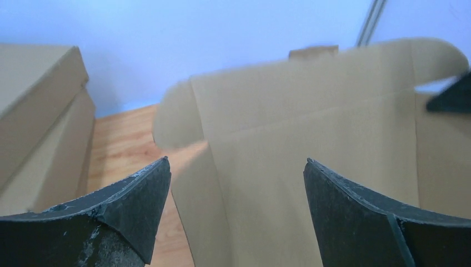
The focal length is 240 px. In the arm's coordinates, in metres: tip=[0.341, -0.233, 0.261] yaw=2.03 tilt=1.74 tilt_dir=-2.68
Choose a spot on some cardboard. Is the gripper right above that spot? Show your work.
Cardboard: pixel (43, 72)
Going straight down, the gripper lands at: (233, 256)
Offset right in the image ≈ -0.267 m
Offset up in the image ≈ 0.200 m
Image right, in the arm's axes = (cos(yaw), sin(yaw)) = (cos(2.03), sin(2.03)) = (-0.443, 0.896)
Image up, in the arm's axes = (-sin(yaw), cos(yaw)) = (-0.896, -0.443)
Move = offset right · image right + offset up · image up = -0.267 · (-0.443, 0.896) + 0.200 · (-0.896, -0.443) = (-0.061, -0.328) m
New position = tip + move = (0.341, -0.233) + (-0.061, -0.328) = (0.280, -0.561) m
Distance to move = √((-0.061)² + (-0.328)²) = 0.334 m
Lined up (within 0.02 m)? 0.334 ≥ 0.02, so no
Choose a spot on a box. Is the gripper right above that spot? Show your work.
Box: pixel (48, 182)
Going straight down, the gripper lands at: (233, 256)
Offset right in the image ≈ -0.224 m
Offset up in the image ≈ 0.075 m
Image right, in the arm's axes = (cos(yaw), sin(yaw)) = (cos(2.03), sin(2.03)) = (-0.443, 0.896)
Image up, in the arm's axes = (-sin(yaw), cos(yaw)) = (-0.896, -0.443)
Move = offset right · image right + offset up · image up = -0.224 · (-0.443, 0.896) + 0.075 · (-0.896, -0.443) = (0.032, -0.234) m
New position = tip + move = (0.341, -0.233) + (0.032, -0.234) = (0.373, -0.467) m
Distance to move = √(0.032² + (-0.234)²) = 0.236 m
Lined up (within 0.02 m)? 0.236 ≥ 0.02, so no
